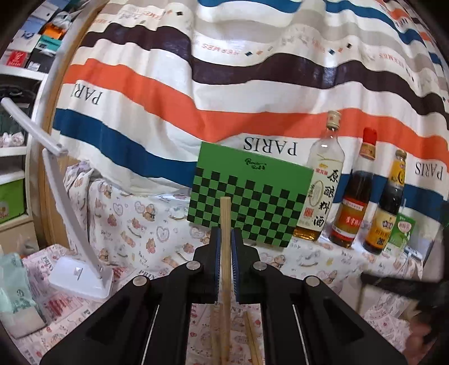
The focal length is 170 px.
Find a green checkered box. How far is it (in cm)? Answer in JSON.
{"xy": [250, 196], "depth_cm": 25.0}
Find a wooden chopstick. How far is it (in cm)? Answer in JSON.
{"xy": [225, 222], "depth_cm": 12.1}
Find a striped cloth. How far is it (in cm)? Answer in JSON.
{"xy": [196, 84], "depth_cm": 30.9}
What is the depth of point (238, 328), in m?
0.21
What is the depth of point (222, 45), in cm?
30.5
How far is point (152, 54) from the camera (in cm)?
24.9
